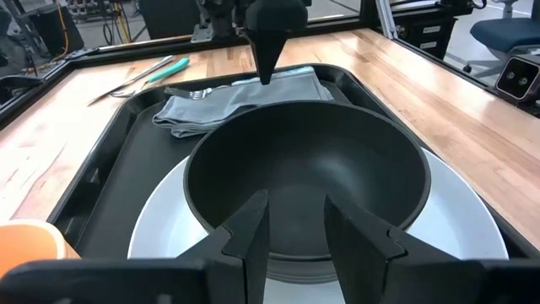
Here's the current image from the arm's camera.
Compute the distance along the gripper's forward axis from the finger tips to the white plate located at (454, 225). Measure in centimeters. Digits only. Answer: 7.1
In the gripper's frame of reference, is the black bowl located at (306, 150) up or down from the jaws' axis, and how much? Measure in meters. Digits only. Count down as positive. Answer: 0.021
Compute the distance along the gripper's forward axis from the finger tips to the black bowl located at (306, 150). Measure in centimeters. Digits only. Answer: 12.5
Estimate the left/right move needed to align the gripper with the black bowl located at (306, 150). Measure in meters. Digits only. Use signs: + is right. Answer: 0.019
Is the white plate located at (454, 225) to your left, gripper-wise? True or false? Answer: False
